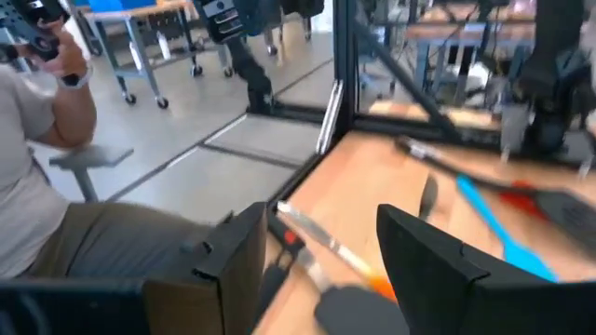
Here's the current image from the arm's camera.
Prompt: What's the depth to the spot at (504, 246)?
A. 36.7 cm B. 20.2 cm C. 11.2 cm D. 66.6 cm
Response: A

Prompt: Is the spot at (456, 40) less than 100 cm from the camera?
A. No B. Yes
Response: A

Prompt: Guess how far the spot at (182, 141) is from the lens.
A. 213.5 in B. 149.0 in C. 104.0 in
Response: C

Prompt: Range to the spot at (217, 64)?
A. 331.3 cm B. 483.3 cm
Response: B

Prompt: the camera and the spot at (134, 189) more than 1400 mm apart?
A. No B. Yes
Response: B

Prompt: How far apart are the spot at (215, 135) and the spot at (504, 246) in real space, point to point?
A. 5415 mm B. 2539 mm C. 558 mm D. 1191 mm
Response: B

